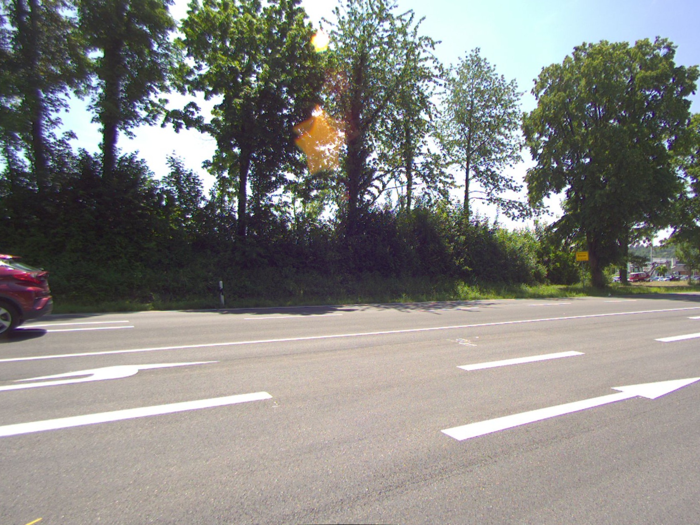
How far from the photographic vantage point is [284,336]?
8.40 metres

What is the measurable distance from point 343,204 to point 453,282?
27.2 feet

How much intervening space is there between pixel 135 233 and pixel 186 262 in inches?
89.7

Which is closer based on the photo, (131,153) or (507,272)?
(131,153)

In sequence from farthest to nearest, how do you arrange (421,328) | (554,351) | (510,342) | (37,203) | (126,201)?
(126,201) > (37,203) > (421,328) > (510,342) > (554,351)

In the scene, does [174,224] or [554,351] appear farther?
[174,224]

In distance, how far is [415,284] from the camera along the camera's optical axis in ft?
80.3

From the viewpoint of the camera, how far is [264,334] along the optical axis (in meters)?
8.48

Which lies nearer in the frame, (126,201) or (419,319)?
(419,319)

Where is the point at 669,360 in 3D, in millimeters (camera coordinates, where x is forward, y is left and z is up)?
(7102, -5269, -1553)

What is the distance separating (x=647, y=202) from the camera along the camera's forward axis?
98.3 ft

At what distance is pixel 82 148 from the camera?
17.3m

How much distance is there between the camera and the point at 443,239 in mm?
27449

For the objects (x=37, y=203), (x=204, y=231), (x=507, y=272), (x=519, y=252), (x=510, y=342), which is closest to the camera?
(x=510, y=342)

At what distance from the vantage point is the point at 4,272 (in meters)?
7.74

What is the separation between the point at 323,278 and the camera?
2144 cm

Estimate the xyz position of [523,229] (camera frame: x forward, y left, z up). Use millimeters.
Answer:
(37394, -15029, 2735)

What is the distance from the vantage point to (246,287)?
61.6ft

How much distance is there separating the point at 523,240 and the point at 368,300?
1930cm

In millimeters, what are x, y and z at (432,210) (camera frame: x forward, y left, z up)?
(29541, -5672, 3398)

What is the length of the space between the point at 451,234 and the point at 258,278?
48.9 feet

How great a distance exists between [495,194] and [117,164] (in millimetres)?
24812

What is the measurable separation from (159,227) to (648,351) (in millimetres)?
17453
